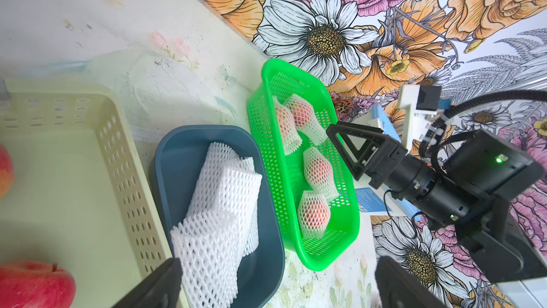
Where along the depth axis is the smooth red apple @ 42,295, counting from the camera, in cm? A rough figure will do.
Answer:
15 centimeters
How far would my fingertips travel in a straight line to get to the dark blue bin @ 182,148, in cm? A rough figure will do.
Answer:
27 centimeters
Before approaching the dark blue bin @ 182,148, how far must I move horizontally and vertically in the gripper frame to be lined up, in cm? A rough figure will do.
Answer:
left by 15 centimeters and down by 4 centimeters
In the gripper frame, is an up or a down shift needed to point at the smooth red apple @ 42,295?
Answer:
down
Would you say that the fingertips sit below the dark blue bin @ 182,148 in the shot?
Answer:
yes
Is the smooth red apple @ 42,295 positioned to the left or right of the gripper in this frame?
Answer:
left
